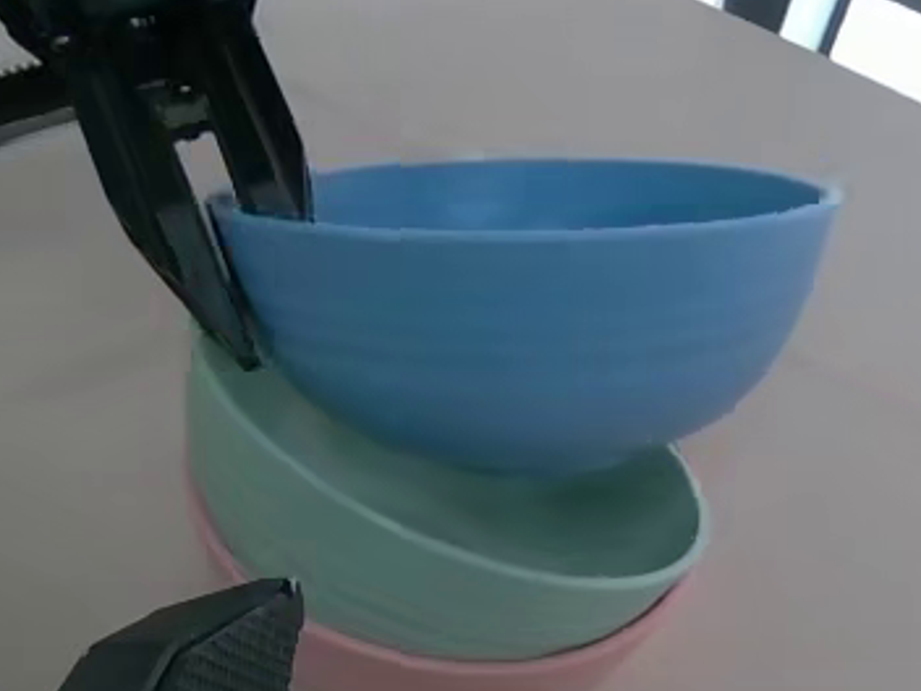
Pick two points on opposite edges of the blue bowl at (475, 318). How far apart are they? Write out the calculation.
Real size ≈ 11.5 cm
Opposite edges: (257, 318), (796, 318)
Size in the image = 796 − 257 = 539 px
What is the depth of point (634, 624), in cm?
24.5
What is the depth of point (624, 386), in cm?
20.5
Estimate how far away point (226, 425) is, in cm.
21.7
